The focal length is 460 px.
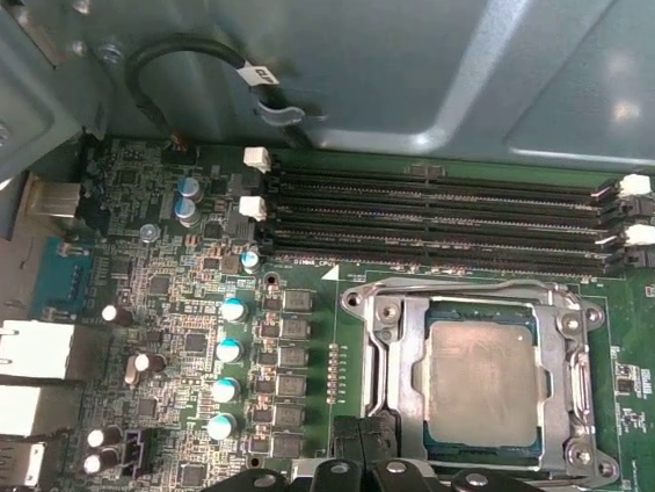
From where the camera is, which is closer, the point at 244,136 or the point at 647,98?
the point at 647,98

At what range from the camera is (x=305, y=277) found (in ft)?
0.588

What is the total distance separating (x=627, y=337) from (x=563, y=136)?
0.082 metres

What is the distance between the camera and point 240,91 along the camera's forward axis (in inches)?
6.44

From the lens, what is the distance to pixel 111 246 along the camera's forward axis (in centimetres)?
18.0

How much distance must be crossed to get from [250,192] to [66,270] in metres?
0.075

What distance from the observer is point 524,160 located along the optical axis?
194 mm

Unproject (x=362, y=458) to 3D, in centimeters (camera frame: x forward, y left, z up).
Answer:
(11.9, -0.9, -5.6)

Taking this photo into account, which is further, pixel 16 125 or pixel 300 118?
pixel 300 118

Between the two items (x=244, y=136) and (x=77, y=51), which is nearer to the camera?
(x=77, y=51)

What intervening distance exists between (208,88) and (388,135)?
74 millimetres

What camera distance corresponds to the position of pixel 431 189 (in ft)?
0.623

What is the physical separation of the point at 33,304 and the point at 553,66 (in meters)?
0.189

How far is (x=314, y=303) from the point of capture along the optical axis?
177 millimetres

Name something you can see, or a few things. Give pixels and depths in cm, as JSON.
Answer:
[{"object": "cpu", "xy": [480, 377], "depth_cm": 16.3}, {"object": "green motherboard", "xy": [180, 325], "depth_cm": 17.2}]

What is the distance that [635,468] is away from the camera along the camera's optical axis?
0.164m

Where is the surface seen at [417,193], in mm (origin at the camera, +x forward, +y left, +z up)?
(190, -37, 22)

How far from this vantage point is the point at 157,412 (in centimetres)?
16.3
